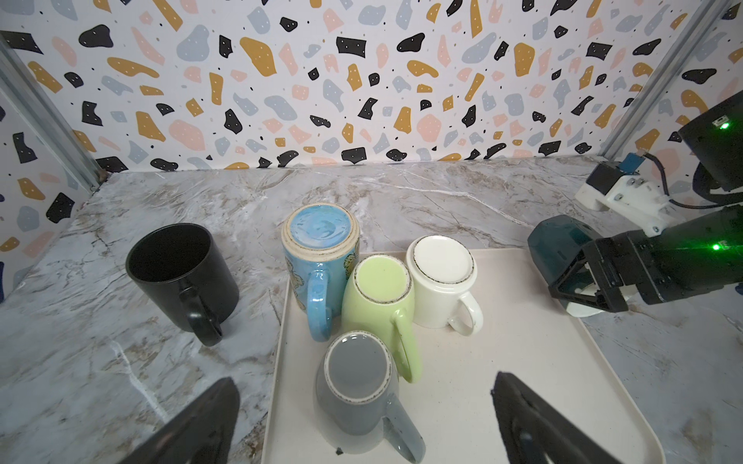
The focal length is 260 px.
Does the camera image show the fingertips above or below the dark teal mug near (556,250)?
Below.
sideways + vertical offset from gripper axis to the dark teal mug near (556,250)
Right: 23.5 centimetres / down: 6.7 centimetres.
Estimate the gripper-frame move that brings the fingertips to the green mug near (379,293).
Right: 1.2 centimetres / down: 6.0 centimetres / forward: 13.1 centimetres.
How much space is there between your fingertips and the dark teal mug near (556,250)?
Approx. 32.9 centimetres.
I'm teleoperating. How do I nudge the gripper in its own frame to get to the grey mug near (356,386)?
Left: 0.8 centimetres / down: 8.5 centimetres / forward: 6.3 centimetres.
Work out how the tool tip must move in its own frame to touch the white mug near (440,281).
Right: 7.8 centimetres / down: 7.3 centimetres / forward: 16.8 centimetres.
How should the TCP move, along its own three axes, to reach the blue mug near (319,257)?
Left: 4.6 centimetres / down: 3.9 centimetres / forward: 15.6 centimetres.
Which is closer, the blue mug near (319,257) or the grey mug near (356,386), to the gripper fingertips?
The grey mug.
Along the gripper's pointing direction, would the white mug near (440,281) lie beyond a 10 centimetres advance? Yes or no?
Yes.
